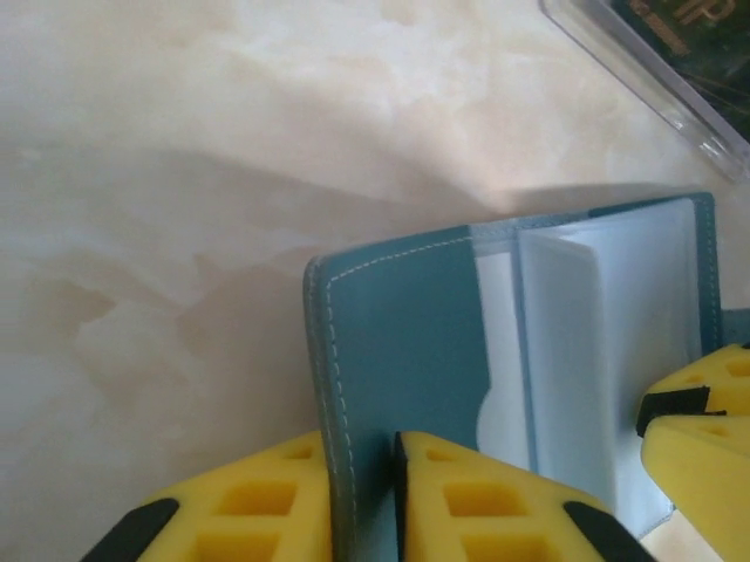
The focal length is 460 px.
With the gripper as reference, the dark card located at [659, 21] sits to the right.
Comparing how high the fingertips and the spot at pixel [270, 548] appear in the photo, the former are higher.
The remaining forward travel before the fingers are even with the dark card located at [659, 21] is 7.1 cm.
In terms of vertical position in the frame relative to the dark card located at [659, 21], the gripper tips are further down.
